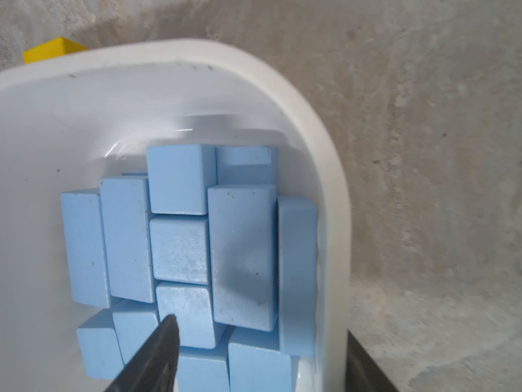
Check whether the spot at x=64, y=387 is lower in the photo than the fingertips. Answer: Yes.
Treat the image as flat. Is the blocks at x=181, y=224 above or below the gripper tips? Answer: The blocks at x=181, y=224 appears above the gripper tips in the image.
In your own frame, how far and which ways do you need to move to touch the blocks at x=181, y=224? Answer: That's 3.2 centimetres left, 2.2 centimetres up and 3.1 centimetres forward.
